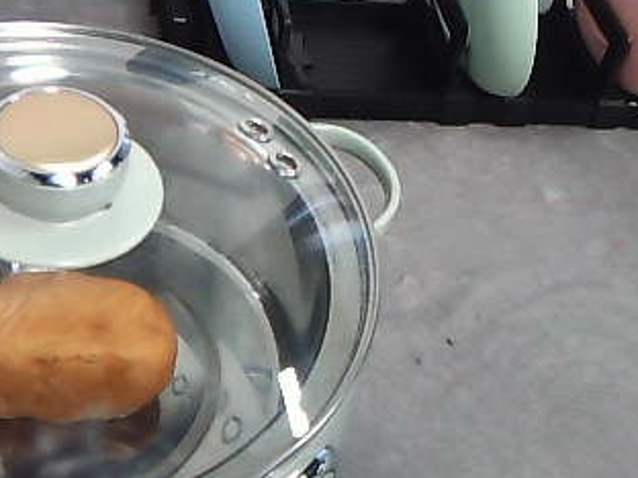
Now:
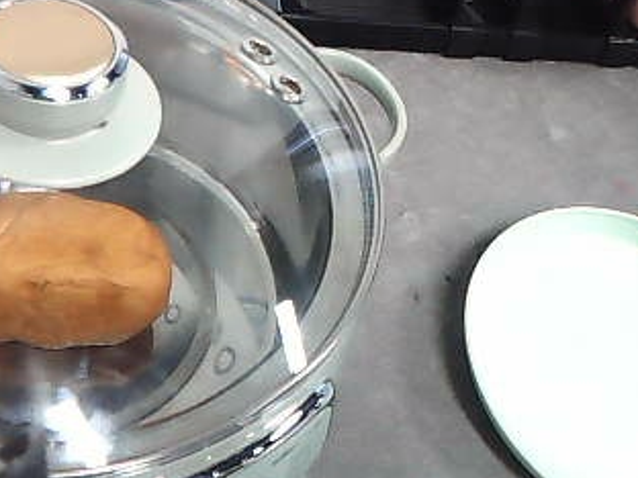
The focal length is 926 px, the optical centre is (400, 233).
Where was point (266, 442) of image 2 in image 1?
out of view
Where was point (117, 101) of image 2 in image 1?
[121, 183]
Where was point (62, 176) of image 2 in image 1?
[69, 257]
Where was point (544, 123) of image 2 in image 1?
[539, 185]
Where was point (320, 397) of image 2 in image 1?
[321, 463]
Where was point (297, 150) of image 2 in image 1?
[295, 222]
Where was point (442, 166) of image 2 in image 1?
[440, 231]
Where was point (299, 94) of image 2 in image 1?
[295, 170]
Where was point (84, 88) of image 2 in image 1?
[90, 173]
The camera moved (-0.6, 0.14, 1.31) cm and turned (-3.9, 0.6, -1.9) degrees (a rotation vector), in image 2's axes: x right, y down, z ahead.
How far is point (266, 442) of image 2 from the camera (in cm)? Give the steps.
Same point in image 1: out of view, so can't triangulate
Depth by eye ≈ 31.2 cm
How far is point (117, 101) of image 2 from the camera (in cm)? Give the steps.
Same point in image 1: (121, 183)
Lens distortion: small
With the camera's turn undone = (121, 183) rotated by (3.9, -0.6, 1.9) degrees = (111, 110)
Parallax in y = 110 - 101 = 9 px, too small to triangulate
Depth by eye ≈ 30.2 cm
